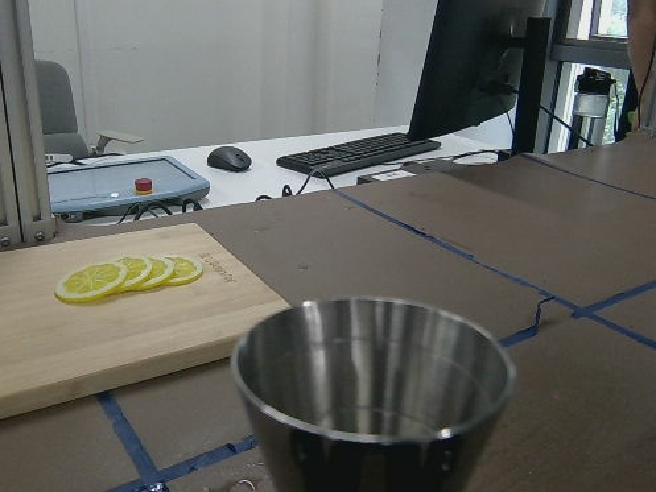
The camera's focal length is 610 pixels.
Measured from the camera, the surface at (x=87, y=335) is 44 cm away.
Measured from the camera, the surface at (x=449, y=148) is 152 cm away.
Measured from the camera, the surface at (x=66, y=362) is 41 cm away.
Measured from the camera, the surface at (x=143, y=307) is 49 cm away.
Measured from the camera, the surface at (x=155, y=25) is 249 cm away.
Measured from the camera, the surface at (x=301, y=244) is 67 cm away.
